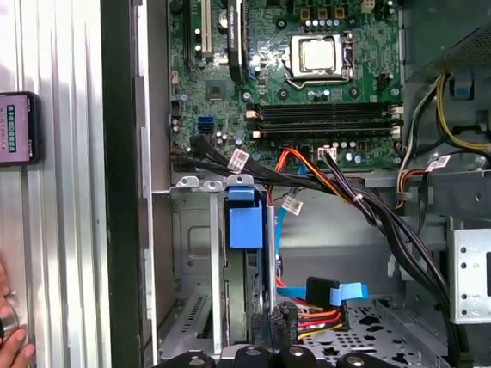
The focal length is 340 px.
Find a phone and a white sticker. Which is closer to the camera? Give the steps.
Phone: pixel (5, 118), depth ~ 36.8 cm
White sticker: pixel (292, 205), depth ~ 32.3 cm
Comparison: 32.3 < 36.8
Closer: white sticker
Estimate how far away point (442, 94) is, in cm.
33.8
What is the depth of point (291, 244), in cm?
37.9
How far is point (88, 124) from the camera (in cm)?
38.1
